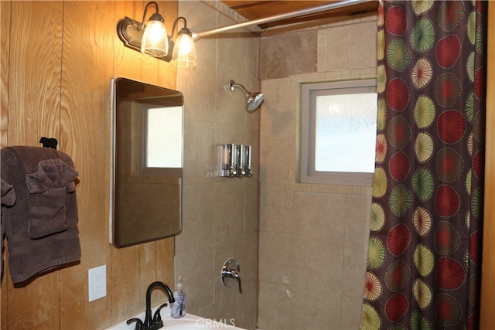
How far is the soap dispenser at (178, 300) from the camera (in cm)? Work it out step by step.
Edge pixels: (179, 277), (179, 318)
Actual size ≈ 19.2 cm
Size in the image = 318 - 277 = 41 px
Focal length ≈ 360 px
Distance = focal length · actual size / size in the image = 360 · 19.2 / 41 = 168.6 cm
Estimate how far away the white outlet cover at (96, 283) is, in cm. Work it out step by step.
Edge pixels: (96, 266), (97, 299)
Actual size ≈ 13.0 cm
Size in the image = √((97 - 96)² + (299 - 266)²) = 33 px
Distance = focal length · actual size / size in the image = 360 · 13.0 / 33 = 141.8 cm
